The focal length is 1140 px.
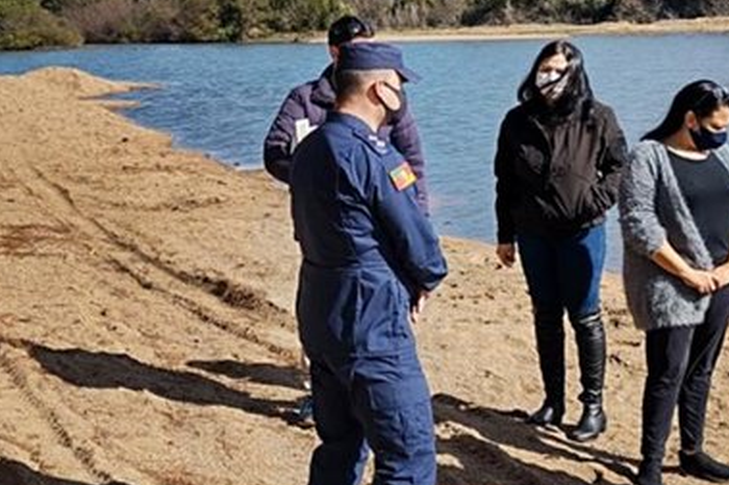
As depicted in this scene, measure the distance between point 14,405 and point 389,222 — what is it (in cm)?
306

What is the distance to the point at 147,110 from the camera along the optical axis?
2651 cm

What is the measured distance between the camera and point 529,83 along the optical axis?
5.39m

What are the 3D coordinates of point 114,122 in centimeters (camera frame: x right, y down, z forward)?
(-482, -232, 2170)

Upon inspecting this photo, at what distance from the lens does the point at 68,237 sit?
10.5 m

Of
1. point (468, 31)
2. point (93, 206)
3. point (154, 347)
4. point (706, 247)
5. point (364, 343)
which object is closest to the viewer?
point (364, 343)

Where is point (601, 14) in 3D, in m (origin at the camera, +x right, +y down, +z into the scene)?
(12.25, -11.86, 61.28)

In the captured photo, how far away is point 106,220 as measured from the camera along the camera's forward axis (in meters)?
11.4

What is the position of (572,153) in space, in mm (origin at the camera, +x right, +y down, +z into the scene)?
(958, -413, 5419)

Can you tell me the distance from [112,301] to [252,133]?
13.7 meters

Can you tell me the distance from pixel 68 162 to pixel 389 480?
12.8m

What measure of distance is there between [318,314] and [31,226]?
316 inches

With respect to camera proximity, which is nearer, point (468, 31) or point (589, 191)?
point (589, 191)

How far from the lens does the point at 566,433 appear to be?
580 centimetres

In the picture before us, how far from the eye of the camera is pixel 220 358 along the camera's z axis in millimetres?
6864

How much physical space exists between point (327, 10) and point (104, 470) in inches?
2445

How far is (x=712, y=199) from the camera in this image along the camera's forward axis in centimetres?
490

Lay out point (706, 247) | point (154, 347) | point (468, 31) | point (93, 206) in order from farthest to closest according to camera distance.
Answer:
point (468, 31) → point (93, 206) → point (154, 347) → point (706, 247)

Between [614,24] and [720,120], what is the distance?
55709 millimetres

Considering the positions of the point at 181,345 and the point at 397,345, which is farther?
the point at 181,345

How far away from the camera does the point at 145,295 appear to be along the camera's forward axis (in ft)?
27.8

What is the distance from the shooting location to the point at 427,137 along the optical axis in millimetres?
20175

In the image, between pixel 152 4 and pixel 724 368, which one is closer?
pixel 724 368
